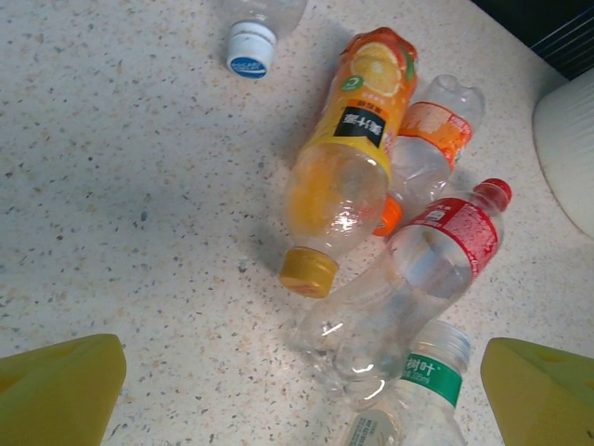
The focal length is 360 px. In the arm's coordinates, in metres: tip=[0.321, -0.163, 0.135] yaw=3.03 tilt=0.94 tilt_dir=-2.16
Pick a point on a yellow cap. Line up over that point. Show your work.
Yellow cap: at (308, 271)
Where the gripper would land: (181, 348)
Offset right in the image ≈ 0.052 m
Offset up in the image ≈ 0.040 m
Image right, in the arm's axes = (cos(yaw), sin(yaw)) = (cos(3.03), sin(3.03)) = (-0.994, 0.111)
Image up, in the arm's axes = (-sin(yaw), cos(yaw)) = (-0.111, -0.994)
Move = offset right * image right + offset up * image up = 0.052 * (-0.994, 0.111) + 0.040 * (-0.111, -0.994) = (-0.056, -0.034) m
Goal = tip + move = (0.321, -0.163) + (-0.056, -0.034) = (0.265, -0.197) m
Length of the move = sqrt((-0.056)^2 + (-0.034)^2) = 0.066 m
Lined up before the move (within 0.02 m)? 0.066 >= 0.02, so no
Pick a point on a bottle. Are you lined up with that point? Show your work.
Bottle: at (339, 178)
Where the gripper would land: (181, 348)
Offset right in the image ≈ 0.064 m
Offset up in the image ≈ 0.092 m
Image right, in the arm's axes = (cos(yaw), sin(yaw)) = (cos(3.03), sin(3.03)) = (-0.994, 0.111)
Image up, in the arm's axes = (-sin(yaw), cos(yaw)) = (-0.111, -0.994)
Move = offset right * image right + offset up * image up = 0.064 * (-0.994, 0.111) + 0.092 * (-0.111, -0.994) = (-0.074, -0.084) m
Goal = tip + move = (0.321, -0.163) + (-0.074, -0.084) = (0.247, -0.247) m
Length of the move = sqrt((-0.074)^2 + (-0.084)^2) = 0.112 m
Lined up (within 0.02 m)? 0.112 >= 0.02, so no
